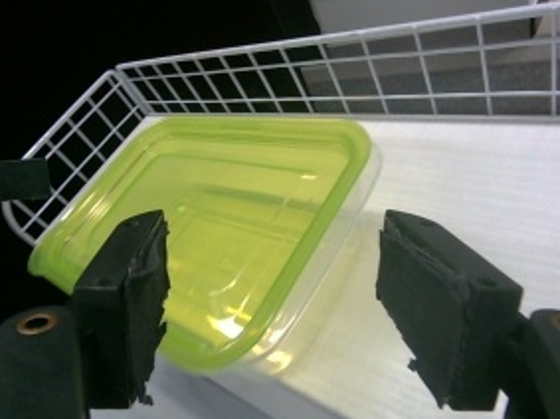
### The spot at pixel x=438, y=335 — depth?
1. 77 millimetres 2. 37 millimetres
1. 77 millimetres

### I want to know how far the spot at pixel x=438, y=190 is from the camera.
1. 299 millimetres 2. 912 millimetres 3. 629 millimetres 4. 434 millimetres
4. 434 millimetres

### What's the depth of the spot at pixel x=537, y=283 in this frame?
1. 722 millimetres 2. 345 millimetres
2. 345 millimetres

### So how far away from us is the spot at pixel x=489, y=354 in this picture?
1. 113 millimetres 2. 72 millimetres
2. 72 millimetres

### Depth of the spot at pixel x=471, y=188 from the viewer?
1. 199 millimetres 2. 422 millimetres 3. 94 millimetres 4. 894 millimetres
2. 422 millimetres

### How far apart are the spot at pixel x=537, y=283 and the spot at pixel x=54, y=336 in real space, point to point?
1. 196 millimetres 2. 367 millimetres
2. 367 millimetres

